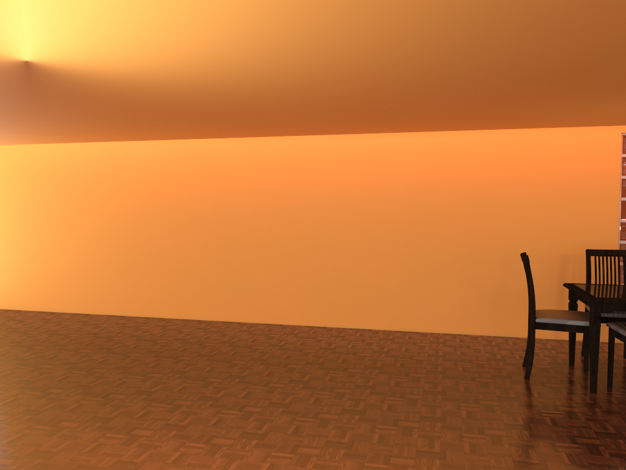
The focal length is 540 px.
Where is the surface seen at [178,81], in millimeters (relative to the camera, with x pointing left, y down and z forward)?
(656, -748, 2649)

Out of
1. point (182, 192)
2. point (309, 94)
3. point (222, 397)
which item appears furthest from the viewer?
point (182, 192)

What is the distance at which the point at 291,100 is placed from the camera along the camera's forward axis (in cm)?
311

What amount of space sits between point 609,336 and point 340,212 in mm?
2414

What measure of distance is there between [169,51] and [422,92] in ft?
4.48

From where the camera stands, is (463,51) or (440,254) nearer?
(463,51)

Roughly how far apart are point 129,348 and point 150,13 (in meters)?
3.12

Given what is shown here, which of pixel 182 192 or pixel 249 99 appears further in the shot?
pixel 182 192

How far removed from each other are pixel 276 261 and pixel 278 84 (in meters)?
2.64

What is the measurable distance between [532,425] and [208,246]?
135 inches

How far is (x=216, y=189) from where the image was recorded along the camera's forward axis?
17.2 feet

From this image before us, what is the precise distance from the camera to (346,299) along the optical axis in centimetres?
499

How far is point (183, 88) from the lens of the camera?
2.80 m

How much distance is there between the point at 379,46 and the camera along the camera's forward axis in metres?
2.07

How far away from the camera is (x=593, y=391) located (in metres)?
3.23

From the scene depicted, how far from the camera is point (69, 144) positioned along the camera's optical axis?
5615 mm

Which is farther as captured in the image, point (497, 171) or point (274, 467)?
point (497, 171)

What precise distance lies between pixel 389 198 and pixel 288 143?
107 cm

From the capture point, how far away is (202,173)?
17.3 feet

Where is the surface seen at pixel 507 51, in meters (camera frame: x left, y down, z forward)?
(-0.76, -0.72, 2.13)

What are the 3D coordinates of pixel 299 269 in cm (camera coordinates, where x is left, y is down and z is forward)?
(13, 32, 509)

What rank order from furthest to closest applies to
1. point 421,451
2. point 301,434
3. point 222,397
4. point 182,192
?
1. point 182,192
2. point 222,397
3. point 301,434
4. point 421,451

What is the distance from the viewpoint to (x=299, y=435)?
262 cm
